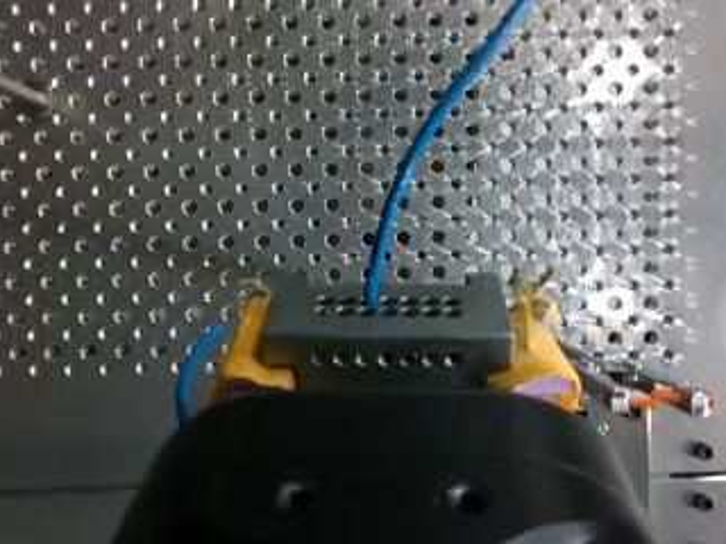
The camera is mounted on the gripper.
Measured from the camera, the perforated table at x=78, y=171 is 40.2 centimetres away.
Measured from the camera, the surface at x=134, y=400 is 40.3 centimetres away.
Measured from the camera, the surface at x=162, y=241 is 40.2 centimetres away.
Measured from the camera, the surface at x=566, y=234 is 39.4 centimetres away.
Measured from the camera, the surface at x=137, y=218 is 40.0 centimetres away.
